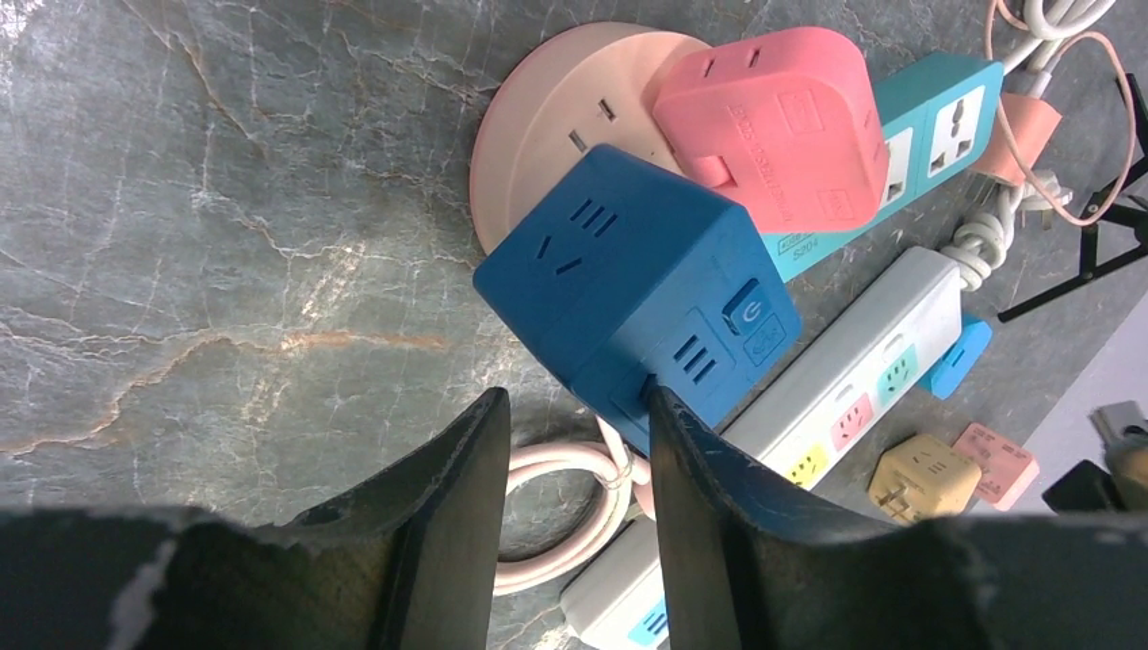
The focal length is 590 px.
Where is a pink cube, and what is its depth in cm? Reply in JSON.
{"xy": [1010, 467], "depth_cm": 54.9}
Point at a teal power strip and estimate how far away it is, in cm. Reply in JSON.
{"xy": [926, 88], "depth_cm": 25.6}
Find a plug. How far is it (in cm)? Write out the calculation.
Pixel: (766, 118)
Edge pixels: (681, 164), (875, 115)
Size in the image = sqrt((875 - 681)**2 + (164 - 115)**2) = 200 px
Actual size ~ 5.6 cm
Depth = focal length * actual size / size in the image = 590 * 5.6 / 200 = 16.5 cm
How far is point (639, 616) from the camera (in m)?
0.327
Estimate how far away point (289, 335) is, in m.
0.182
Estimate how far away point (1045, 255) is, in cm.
48.1
